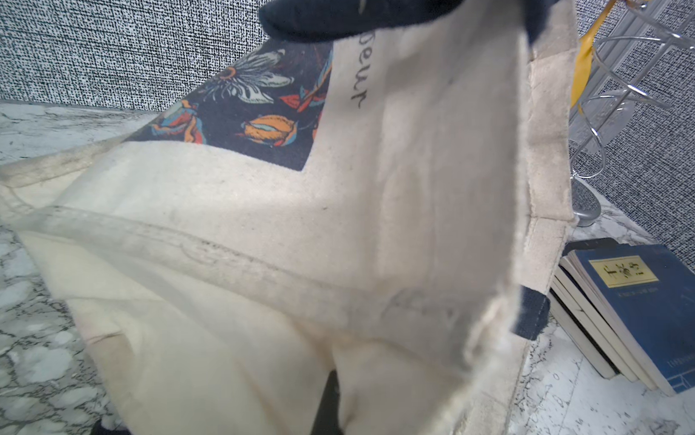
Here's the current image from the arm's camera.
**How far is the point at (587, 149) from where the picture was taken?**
56.6 cm.

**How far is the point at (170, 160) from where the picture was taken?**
11.3 cm.

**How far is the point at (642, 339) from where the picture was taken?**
25.1 cm.

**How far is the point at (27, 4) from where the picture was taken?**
32.9 cm.

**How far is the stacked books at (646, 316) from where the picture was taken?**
26.7 cm.

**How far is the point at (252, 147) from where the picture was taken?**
11.8 cm.

